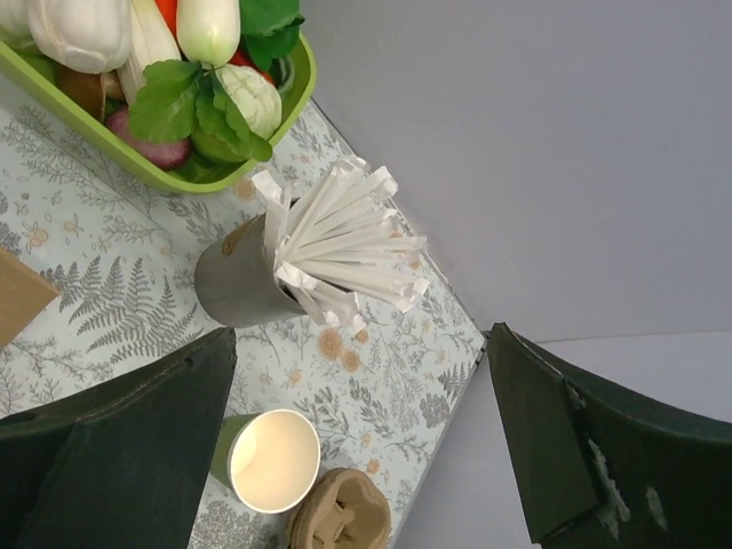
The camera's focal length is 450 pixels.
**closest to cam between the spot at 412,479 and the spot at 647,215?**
The spot at 647,215 is in front.

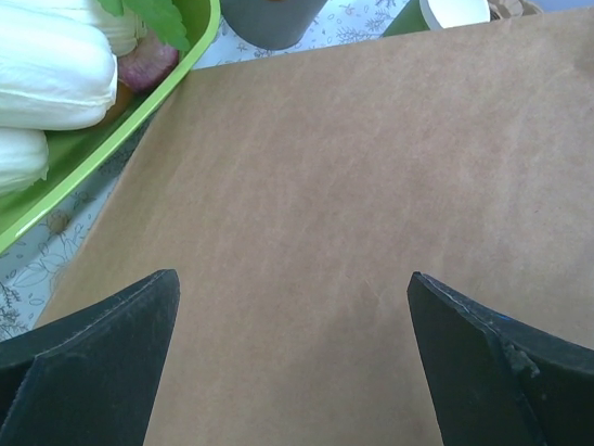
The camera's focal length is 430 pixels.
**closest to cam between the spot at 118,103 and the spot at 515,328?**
The spot at 515,328 is in front.

